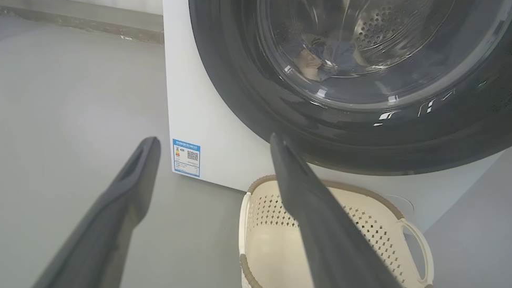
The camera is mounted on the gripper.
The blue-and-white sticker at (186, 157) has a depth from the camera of 61.9 centimetres.
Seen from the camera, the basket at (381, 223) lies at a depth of 49.0 centimetres.
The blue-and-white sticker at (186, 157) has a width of 6.8 centimetres.
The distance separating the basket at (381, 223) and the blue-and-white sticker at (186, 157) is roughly 42.8 centimetres.
